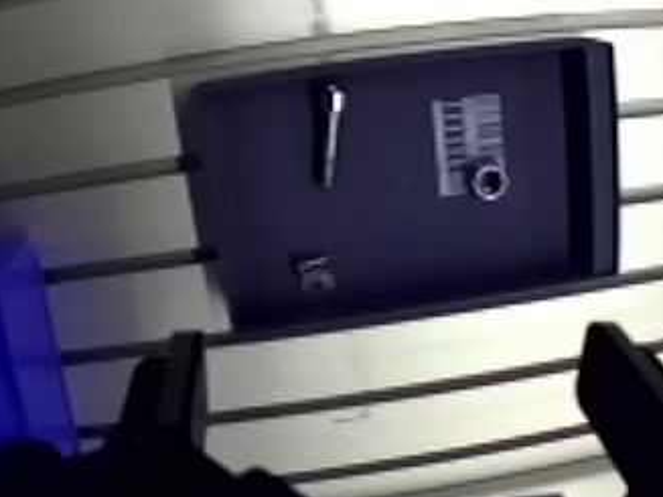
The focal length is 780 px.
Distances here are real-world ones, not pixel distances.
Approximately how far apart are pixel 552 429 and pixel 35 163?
34.3 cm

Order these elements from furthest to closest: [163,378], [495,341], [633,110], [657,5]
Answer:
[495,341] → [633,110] → [657,5] → [163,378]

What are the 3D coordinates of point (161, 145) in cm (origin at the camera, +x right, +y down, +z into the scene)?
(-8.6, -5.2, 38.5)

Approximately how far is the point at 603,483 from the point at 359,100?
0.971 ft

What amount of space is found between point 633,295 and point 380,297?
15.8 centimetres

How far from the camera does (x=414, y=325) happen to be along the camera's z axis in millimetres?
433

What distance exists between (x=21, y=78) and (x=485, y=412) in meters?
0.324

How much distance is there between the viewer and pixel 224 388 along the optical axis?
434 millimetres

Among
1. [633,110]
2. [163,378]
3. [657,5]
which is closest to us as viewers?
[163,378]

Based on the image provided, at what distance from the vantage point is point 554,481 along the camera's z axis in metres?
0.474

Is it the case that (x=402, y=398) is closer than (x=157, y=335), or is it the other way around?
(x=157, y=335)

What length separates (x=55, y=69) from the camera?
1.202 feet

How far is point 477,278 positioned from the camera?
419 millimetres

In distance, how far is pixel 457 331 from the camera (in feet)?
1.433

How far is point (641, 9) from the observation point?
386 mm

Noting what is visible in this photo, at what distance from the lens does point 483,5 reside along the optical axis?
378 mm

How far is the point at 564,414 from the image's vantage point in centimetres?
46.4

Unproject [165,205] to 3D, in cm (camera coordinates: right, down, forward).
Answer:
(-8.6, -2.2, 39.7)

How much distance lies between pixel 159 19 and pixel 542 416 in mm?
321

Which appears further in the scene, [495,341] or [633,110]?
[495,341]

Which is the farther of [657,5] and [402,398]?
[402,398]

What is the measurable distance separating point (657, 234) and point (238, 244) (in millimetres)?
243

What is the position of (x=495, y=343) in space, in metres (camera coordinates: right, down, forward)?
(0.095, 0.055, 0.441)
